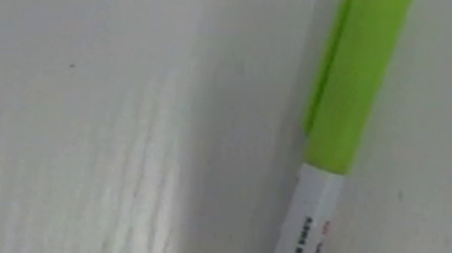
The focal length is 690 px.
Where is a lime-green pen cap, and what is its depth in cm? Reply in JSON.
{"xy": [373, 6], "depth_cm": 14.2}
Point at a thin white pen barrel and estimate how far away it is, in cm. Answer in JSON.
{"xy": [319, 187], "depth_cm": 15.2}
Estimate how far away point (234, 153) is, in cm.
15.6
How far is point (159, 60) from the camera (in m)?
0.151
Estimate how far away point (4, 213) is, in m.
0.160
